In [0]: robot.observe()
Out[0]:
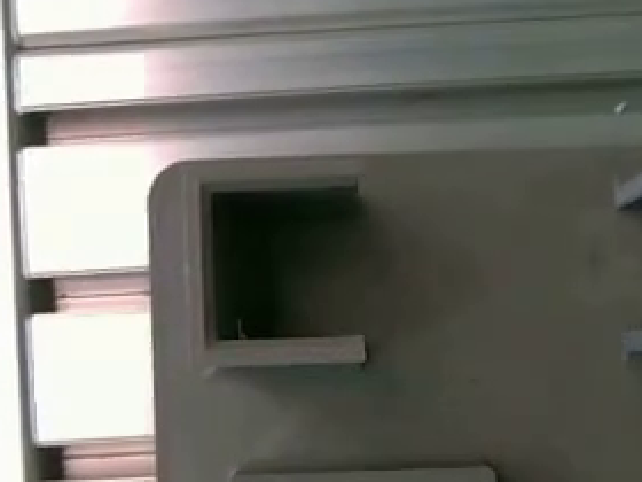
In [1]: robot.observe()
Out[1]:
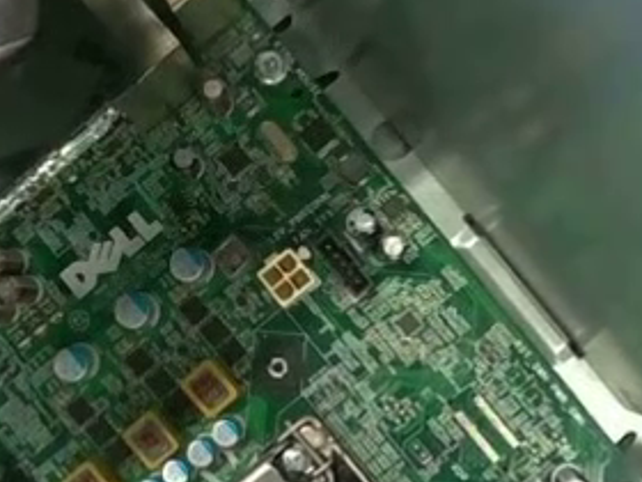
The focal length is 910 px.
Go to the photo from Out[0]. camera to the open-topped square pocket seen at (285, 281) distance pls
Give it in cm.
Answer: 20.9
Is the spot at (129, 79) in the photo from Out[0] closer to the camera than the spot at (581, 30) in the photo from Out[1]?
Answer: Nope
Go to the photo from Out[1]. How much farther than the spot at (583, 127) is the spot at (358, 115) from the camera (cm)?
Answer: 11.1
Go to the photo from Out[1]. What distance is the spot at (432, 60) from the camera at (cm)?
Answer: 15.7
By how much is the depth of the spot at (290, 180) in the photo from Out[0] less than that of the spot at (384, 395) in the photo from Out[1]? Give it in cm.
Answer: 3.8
